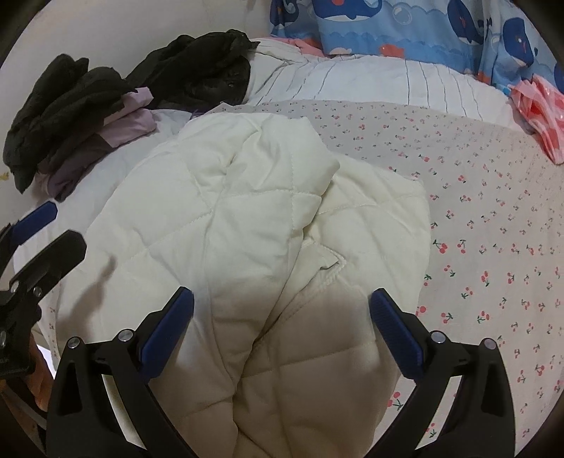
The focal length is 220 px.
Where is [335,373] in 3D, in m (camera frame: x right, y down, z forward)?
(0.026, 0.070, 0.085)

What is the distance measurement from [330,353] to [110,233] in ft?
0.538

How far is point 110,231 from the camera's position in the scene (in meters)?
0.124

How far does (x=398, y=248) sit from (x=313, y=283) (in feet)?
0.208

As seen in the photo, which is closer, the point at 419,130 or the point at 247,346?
the point at 247,346

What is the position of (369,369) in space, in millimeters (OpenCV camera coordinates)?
(43, 68, 82)

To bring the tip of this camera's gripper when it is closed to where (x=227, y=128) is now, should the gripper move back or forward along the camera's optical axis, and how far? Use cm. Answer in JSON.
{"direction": "forward", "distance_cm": 2.5}

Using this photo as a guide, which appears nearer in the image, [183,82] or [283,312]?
[283,312]

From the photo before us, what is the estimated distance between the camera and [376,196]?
6.04 inches

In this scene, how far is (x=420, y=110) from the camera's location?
358 mm

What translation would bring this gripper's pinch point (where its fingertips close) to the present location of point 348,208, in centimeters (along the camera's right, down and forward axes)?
(4.6, -5.1, 1.4)

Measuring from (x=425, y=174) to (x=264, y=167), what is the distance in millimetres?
238

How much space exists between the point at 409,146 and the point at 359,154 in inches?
3.64

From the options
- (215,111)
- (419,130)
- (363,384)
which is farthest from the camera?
(215,111)

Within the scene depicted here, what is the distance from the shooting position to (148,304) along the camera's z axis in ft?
0.322

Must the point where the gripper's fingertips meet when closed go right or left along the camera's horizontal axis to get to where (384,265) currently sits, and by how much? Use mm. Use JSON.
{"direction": "right", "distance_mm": 61}

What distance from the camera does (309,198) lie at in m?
0.123

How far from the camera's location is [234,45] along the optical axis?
463 millimetres

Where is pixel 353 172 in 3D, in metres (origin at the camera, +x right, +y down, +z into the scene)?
(0.058, -0.045, 0.163)

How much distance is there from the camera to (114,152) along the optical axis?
354mm

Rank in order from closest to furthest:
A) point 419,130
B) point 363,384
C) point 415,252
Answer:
1. point 363,384
2. point 415,252
3. point 419,130

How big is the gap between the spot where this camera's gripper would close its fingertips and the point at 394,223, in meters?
0.090

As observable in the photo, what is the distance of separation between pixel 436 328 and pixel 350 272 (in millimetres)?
110

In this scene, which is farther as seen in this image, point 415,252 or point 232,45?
point 232,45

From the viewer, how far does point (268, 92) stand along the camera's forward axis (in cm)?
54.2

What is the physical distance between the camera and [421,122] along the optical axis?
0.326 m

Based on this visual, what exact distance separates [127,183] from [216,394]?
175mm
